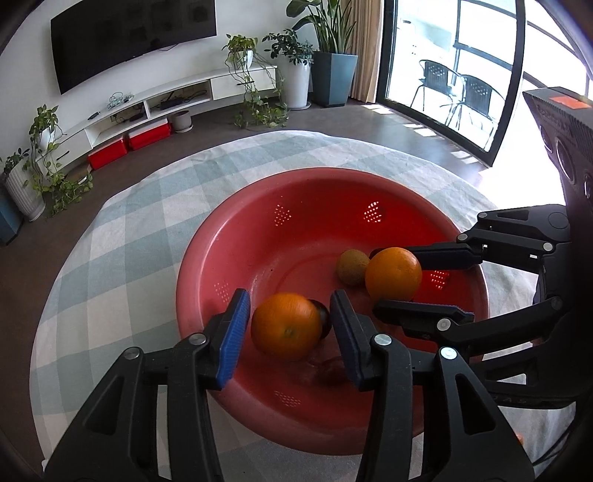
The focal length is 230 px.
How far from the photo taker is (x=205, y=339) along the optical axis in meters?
0.08

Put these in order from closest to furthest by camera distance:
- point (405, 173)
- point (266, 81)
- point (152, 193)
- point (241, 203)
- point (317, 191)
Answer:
point (241, 203) → point (317, 191) → point (152, 193) → point (405, 173) → point (266, 81)

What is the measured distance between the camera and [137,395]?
0.05 m

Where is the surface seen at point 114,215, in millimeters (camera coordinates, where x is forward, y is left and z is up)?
(234, 228, 28)

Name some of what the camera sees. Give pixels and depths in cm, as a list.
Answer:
- brownish-green fruit [352,267]: 16.3 cm
- red basin [315,208]: 19.1 cm
- counter [148,230]: 21.8 cm
- dark round fruit [322,319]: 11.4 cm

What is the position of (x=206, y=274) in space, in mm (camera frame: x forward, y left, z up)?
(127, 48, -22)

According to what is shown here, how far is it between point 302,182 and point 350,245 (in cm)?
6.9

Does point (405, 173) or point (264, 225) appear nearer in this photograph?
point (264, 225)

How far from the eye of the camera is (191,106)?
1648mm

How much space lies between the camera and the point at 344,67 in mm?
1570

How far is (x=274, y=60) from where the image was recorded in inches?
58.51

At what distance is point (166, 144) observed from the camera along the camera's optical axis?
143.9 cm

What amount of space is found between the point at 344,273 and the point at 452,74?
98.70 inches

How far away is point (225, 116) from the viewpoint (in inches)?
67.31

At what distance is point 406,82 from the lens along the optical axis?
1.84m

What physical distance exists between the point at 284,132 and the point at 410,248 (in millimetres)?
314

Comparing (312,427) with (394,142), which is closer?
(312,427)

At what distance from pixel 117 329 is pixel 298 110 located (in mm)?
2035
